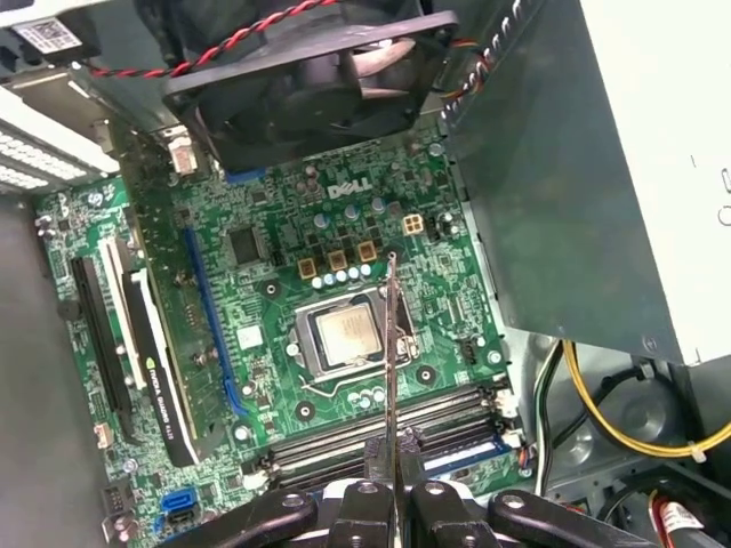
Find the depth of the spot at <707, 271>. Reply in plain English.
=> Along the camera's viewing axis, the spot at <707, 271> is 5.4 in out.
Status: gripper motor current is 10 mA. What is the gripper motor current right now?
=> The gripper motor current is 10 mA.
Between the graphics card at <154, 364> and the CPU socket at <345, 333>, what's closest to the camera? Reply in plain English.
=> Of the graphics card at <154, 364> and the CPU socket at <345, 333>, the one in front from the camera's view is the graphics card.
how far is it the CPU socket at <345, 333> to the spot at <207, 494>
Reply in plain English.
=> Measured in 3D, the distance from the CPU socket at <345, 333> to the spot at <207, 494> is 4.9 in.
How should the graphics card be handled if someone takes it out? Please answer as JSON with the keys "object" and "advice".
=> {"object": "graphics card", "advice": "Turn off and unplug the computer, release any screw or latch, then hold the card by its edges and pull it straight out without touching the contacts."}
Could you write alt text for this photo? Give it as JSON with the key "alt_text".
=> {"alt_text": "View into an open desktop computer case showing a green motherboard, a black fan and coloured cables, with a dark gripper at the bottom edge."}
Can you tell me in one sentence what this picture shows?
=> It shows the inside of an open desktop computer, with a green circuit board, a fan, a large grey metal box and cables, seen from above a dark gripper.
